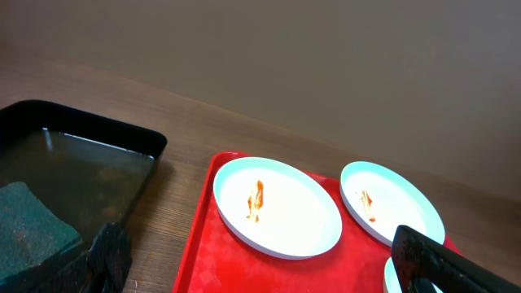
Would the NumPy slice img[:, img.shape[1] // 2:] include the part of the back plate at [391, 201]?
Yes.

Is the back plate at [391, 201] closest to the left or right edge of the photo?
Right.

